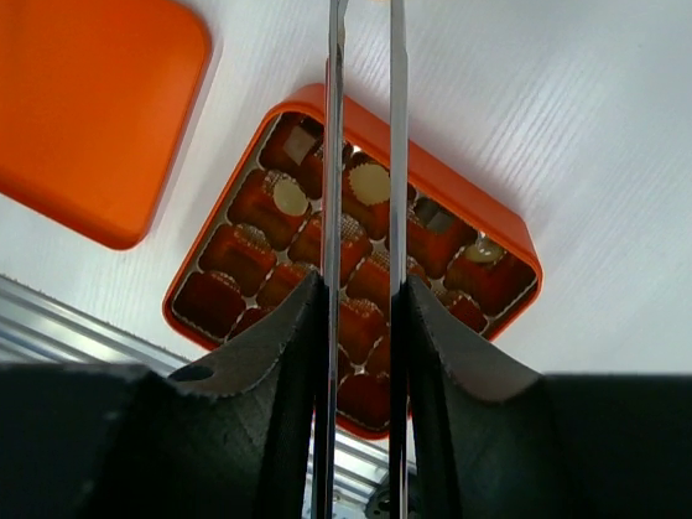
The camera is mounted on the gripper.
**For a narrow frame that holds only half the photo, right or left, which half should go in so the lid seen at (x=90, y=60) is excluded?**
Right

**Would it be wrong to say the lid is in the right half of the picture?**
Yes

